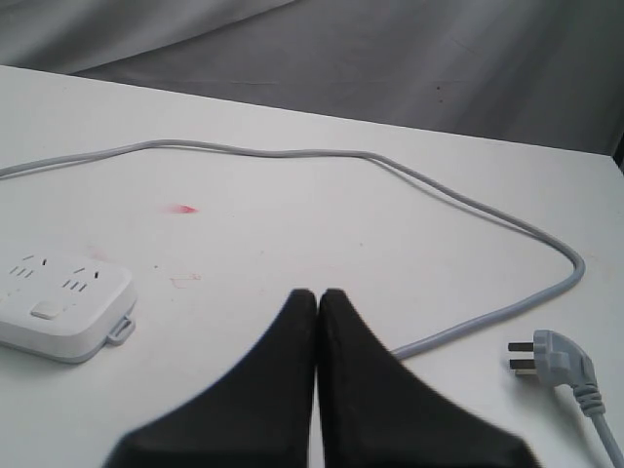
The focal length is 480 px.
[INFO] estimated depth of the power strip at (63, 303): 31.8 cm
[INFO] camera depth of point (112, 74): 120.3 cm
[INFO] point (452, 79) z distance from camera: 110.8 cm
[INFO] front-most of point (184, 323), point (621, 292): point (184, 323)
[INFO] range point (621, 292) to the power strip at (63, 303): 44.3 cm
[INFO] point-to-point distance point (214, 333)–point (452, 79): 94.7 cm
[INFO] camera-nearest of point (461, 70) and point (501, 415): point (501, 415)
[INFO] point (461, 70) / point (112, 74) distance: 84.0 cm
